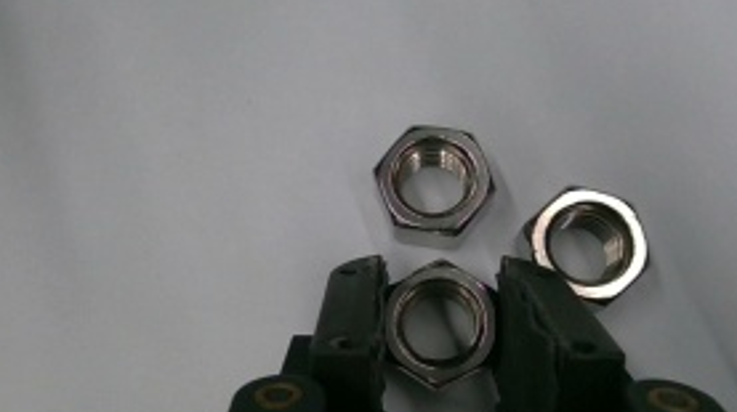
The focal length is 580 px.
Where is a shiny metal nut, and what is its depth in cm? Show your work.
Location: (440, 280)
Edges: (415, 271), (467, 376)
Span in the image = √((467 - 415)² + (376 - 271)²) = 117 px
Actual span ≈ 1.8 cm
Depth = focal length × actual span / span in the image = 580 × 1.8 / 117 = 8.9 cm
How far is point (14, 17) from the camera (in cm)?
13.6
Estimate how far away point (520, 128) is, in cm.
12.1
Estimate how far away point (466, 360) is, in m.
0.09
